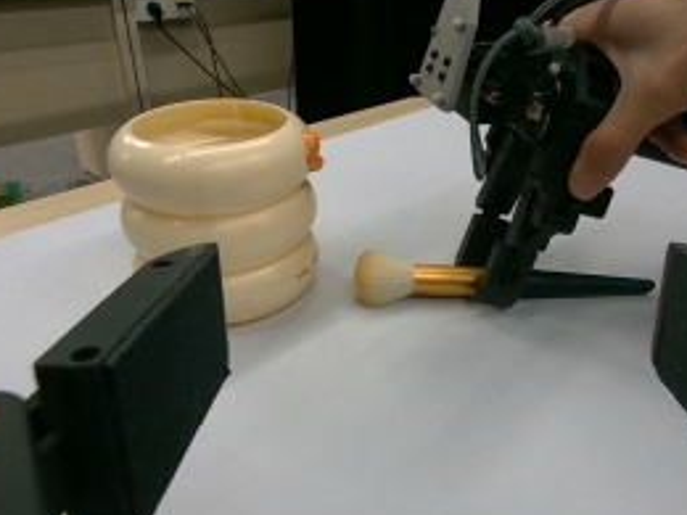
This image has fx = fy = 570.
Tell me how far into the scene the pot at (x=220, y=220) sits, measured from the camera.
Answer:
10.9 inches
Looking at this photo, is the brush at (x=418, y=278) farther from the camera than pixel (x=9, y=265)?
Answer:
no
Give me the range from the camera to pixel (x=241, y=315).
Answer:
12.0 inches
